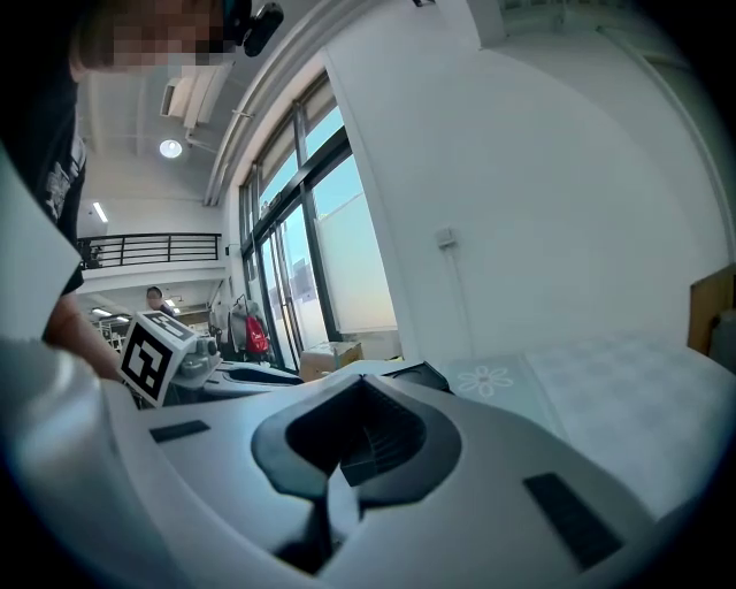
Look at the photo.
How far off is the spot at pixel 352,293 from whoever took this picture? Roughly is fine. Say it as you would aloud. one hundred sixty-one centimetres
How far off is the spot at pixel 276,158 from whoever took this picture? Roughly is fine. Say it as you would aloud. two hundred thirty-seven centimetres
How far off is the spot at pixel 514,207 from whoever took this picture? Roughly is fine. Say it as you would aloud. fifty-seven centimetres
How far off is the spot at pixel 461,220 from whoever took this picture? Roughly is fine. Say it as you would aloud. seventy-two centimetres
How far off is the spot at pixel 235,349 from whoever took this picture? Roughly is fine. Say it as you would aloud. two hundred thirty-six centimetres
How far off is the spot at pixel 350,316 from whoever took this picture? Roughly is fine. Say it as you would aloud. one hundred sixty-seven centimetres
